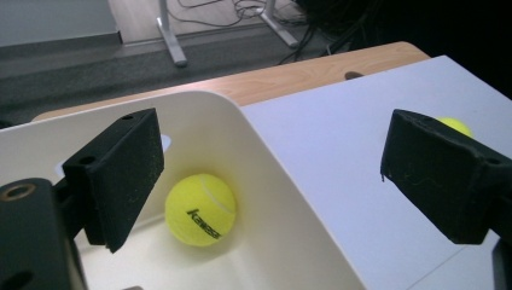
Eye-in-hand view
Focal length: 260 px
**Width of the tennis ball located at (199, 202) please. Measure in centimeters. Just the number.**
6.0

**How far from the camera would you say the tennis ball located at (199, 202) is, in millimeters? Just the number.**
222

